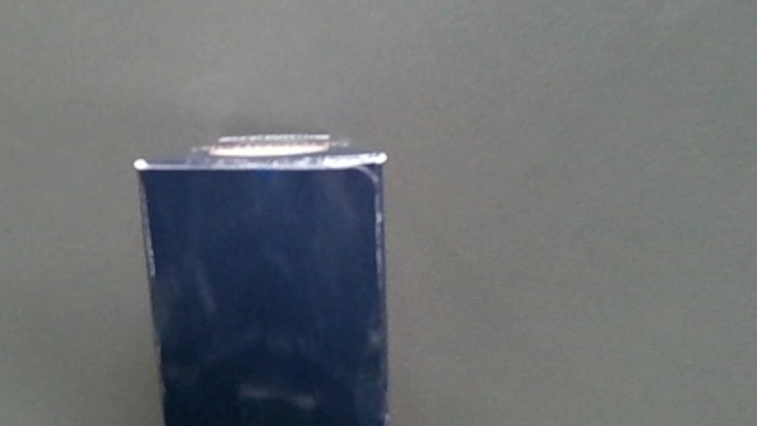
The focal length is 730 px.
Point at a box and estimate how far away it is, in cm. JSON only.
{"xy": [264, 225], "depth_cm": 13.0}
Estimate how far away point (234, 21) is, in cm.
24.3
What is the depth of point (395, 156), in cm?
25.0
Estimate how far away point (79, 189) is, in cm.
25.1
